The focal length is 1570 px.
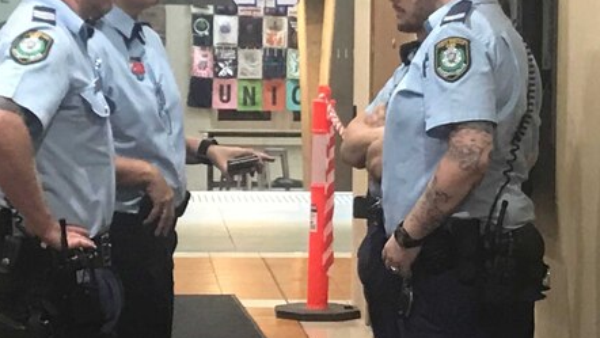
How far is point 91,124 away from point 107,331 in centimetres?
48

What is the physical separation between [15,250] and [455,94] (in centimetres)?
103

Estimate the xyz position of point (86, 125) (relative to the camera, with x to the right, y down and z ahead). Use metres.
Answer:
(-0.49, -0.10, 3.62)

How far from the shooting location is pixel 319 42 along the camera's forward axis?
1164 centimetres

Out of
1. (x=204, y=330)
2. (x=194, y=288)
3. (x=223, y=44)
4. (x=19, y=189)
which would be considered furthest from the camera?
(x=223, y=44)

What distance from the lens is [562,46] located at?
13.9 feet

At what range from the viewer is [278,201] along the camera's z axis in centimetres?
1191

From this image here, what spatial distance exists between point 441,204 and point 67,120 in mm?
871

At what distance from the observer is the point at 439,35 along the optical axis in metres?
3.60

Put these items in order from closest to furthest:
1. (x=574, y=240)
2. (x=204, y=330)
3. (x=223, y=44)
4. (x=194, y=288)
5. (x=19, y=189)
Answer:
(x=19, y=189) → (x=574, y=240) → (x=204, y=330) → (x=194, y=288) → (x=223, y=44)

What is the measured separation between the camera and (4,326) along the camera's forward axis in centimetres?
345

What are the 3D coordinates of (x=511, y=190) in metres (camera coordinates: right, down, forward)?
(0.50, 0.05, 3.69)

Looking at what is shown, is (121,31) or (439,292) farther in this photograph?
(121,31)

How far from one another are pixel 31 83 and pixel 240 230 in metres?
7.92

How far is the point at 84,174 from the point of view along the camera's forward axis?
362cm

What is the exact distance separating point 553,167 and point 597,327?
0.55 m

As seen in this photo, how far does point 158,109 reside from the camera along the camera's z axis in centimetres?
429

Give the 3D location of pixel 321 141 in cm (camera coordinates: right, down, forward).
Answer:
(11, -14, 794)

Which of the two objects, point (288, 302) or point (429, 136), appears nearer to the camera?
point (429, 136)

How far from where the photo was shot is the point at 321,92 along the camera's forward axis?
812 centimetres

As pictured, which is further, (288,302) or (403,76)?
(288,302)

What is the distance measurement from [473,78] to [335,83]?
8.25 meters

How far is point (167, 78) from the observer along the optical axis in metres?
4.43
